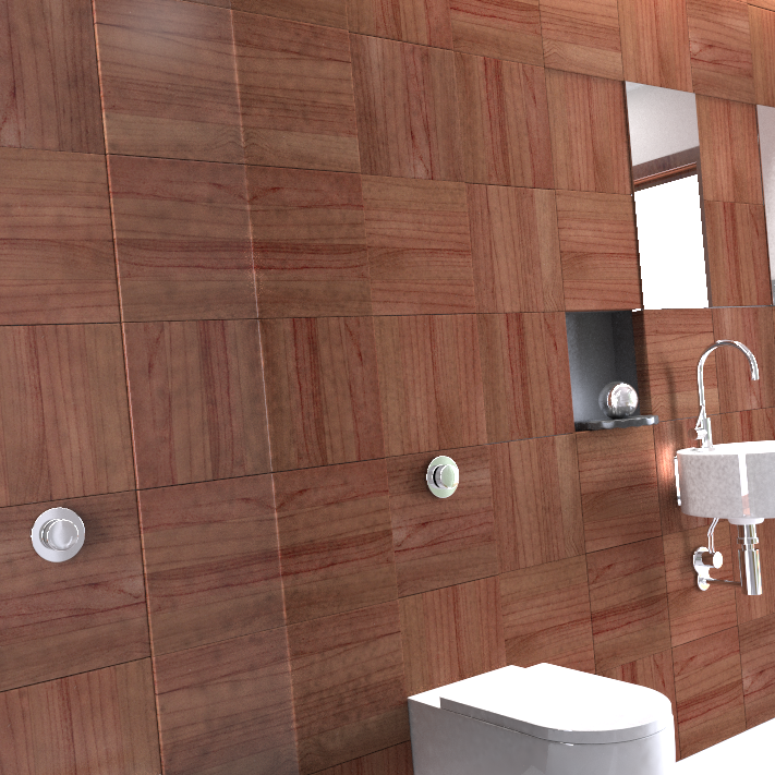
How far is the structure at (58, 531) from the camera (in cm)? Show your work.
Edge pixels: (58, 507), (58, 562)
Physical size: about 9.9 cm
Size in pixels = 562 - 507 = 55 px
Focal length: about 970 px
Depth = focal length * physical size / size in pixels = 970 * 9.9 / 55 = 174.6 cm
